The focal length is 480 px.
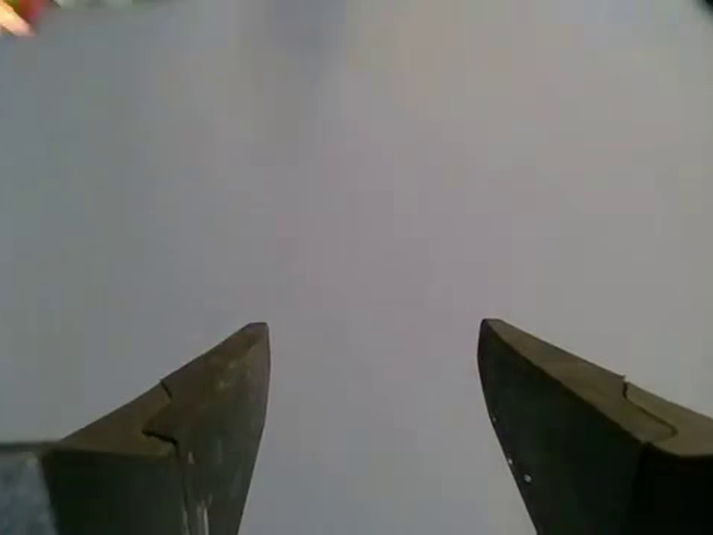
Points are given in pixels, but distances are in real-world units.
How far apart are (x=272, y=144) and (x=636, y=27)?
0.346m

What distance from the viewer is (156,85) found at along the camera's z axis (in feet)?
1.206

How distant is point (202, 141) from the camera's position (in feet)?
1.104

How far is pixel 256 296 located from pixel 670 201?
276mm

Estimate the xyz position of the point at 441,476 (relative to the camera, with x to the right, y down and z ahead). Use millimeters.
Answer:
(39, 97, 228)

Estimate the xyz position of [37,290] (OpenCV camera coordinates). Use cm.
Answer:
(-18.5, 1.3, 26.6)

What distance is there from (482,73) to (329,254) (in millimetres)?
215

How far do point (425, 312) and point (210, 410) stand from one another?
0.701 ft

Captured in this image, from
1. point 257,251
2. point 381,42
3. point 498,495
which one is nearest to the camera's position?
point 498,495

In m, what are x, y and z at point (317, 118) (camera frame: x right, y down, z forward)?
(-0.030, -0.111, 0.356)

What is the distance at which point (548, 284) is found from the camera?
0.289 meters

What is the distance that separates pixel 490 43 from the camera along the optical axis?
16.41 inches

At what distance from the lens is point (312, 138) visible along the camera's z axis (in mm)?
343

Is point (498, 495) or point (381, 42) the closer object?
point (498, 495)

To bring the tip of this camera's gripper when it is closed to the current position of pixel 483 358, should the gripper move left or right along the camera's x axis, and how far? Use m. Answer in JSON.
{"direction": "right", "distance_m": 0.025}

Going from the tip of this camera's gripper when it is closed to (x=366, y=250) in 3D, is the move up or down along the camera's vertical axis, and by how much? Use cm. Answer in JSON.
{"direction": "up", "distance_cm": 2.9}

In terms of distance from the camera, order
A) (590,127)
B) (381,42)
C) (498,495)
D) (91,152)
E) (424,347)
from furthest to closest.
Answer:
1. (381,42)
2. (590,127)
3. (91,152)
4. (424,347)
5. (498,495)

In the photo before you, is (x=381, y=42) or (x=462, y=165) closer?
(x=462, y=165)

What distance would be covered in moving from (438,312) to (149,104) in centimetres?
26.6

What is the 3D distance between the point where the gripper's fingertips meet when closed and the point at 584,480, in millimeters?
50

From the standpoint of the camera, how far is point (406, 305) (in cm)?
27.6

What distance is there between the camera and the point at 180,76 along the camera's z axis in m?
0.374

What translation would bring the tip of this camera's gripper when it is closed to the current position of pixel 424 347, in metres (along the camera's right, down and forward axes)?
(0.033, 0.025, 0.153)

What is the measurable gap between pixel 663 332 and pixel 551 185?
0.113 metres

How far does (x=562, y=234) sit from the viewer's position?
30.9 cm

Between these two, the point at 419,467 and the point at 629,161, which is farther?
the point at 629,161

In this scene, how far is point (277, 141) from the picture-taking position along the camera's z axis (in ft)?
1.116
